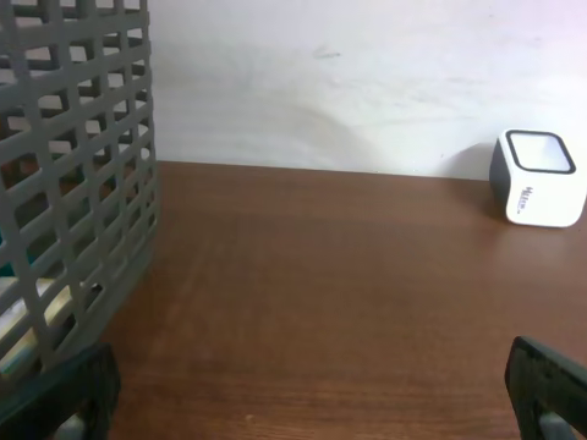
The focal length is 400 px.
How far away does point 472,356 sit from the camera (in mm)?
308

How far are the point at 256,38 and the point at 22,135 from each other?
0.414 m

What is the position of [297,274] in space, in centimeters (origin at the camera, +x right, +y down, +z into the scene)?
(0.5, 5.5, 40.0)

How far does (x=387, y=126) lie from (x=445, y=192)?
0.130 metres

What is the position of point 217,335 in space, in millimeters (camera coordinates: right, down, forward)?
(-62, 95, 330)

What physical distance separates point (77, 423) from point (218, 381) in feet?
0.721

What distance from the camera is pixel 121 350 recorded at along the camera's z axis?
12.53 inches

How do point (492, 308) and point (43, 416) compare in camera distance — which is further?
point (492, 308)

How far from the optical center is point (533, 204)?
46.6 cm

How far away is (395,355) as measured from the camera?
1.020 ft

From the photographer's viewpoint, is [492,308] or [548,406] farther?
[492,308]

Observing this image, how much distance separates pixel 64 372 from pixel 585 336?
0.391m

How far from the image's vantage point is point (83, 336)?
0.299m

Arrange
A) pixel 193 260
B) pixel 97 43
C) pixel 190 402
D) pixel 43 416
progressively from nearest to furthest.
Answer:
pixel 43 416, pixel 97 43, pixel 190 402, pixel 193 260

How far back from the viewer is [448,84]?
0.545 meters

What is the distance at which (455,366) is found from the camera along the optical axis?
11.81 inches

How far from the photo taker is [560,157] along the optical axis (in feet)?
1.583
